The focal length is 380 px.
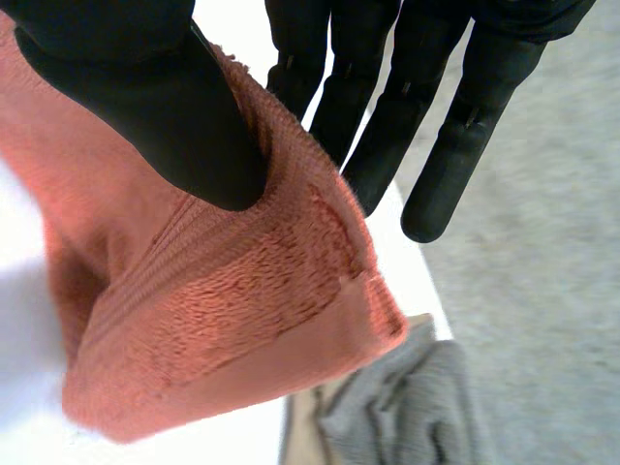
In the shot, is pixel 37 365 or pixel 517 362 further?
pixel 517 362

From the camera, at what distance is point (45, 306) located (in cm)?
25.1

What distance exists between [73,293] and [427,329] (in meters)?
0.362

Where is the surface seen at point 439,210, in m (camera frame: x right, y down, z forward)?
(0.042, -0.006, 0.121)

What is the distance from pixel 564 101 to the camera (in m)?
0.541

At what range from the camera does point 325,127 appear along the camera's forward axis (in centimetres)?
13.8

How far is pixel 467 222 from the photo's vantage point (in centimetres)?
65.3

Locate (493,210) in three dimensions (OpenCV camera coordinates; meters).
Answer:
(0.307, -0.031, 0.624)

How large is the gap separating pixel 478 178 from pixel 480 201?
3.7 cm

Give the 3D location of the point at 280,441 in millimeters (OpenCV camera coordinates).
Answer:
(-24, 194, 347)

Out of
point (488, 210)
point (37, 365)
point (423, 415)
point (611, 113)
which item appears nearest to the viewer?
point (37, 365)

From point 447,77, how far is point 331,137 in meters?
0.581

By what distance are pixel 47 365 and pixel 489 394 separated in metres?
0.697

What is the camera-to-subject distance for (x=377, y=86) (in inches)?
27.47

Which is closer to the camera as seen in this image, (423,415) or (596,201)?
(423,415)

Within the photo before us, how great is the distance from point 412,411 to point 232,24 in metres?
0.482

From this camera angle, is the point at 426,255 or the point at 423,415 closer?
the point at 423,415

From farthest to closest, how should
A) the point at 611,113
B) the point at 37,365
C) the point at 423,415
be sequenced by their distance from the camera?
the point at 611,113 → the point at 423,415 → the point at 37,365

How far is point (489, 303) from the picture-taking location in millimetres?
656

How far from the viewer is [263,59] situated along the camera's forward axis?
1.687 ft

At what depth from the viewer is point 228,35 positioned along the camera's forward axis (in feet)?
1.558

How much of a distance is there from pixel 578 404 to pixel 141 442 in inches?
25.78

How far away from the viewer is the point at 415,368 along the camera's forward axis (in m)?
0.395
